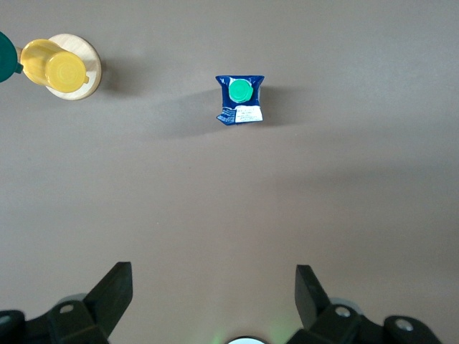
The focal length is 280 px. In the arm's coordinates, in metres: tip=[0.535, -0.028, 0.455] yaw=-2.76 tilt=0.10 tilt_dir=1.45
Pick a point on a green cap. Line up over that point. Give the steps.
Green cap: pixel (241, 89)
Where the gripper would land: (237, 166)
Error right in the picture ≈ 0.014 m
Error up in the picture ≈ 0.139 m
Picture right, in the arm's axes = (cos(yaw), sin(yaw)) = (cos(-2.76), sin(-2.76)) = (-0.928, -0.372)
Picture up, in the arm's axes = (-sin(yaw), cos(yaw)) = (0.372, -0.928)
Move = error right · picture right + error up · picture up = 0.014 · (-0.928, -0.372) + 0.139 · (0.372, -0.928) = (0.039, -0.134) m
Target = tip + move = (0.535, -0.028) + (0.039, -0.134) = (0.574, -0.162) m
Length of the move = √(0.039² + (-0.134)²) = 0.140 m
Lined up before the move (within 0.02 m)? 0.140 ≥ 0.02, so no
